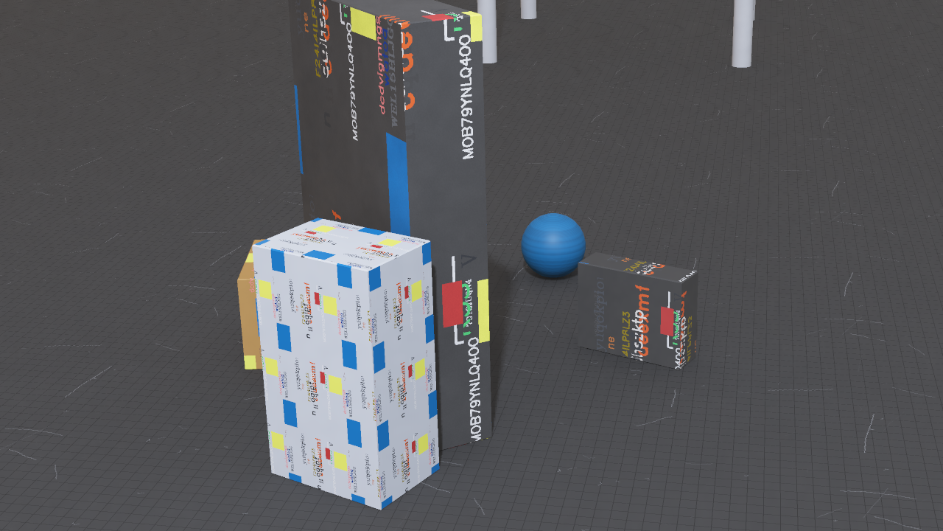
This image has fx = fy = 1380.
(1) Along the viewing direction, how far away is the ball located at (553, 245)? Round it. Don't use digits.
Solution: forty-seven inches
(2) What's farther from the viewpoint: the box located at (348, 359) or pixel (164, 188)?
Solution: pixel (164, 188)
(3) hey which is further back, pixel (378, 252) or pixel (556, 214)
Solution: pixel (556, 214)
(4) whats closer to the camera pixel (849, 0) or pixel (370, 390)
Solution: pixel (370, 390)
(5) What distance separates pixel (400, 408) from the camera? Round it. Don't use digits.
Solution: thirty-three inches
